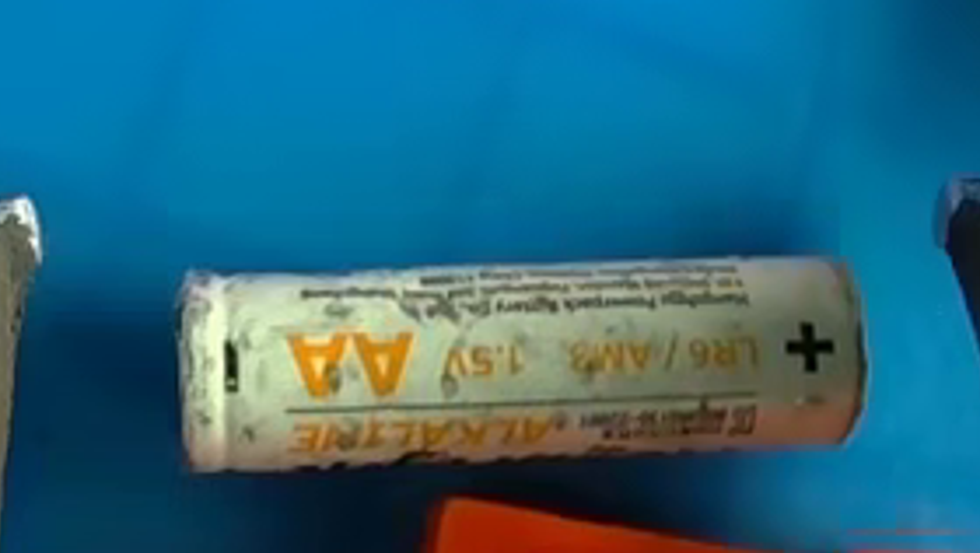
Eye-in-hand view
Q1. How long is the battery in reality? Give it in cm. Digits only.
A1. 4.7

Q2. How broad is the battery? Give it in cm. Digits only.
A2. 1.3

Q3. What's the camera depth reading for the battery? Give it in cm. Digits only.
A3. 9.4

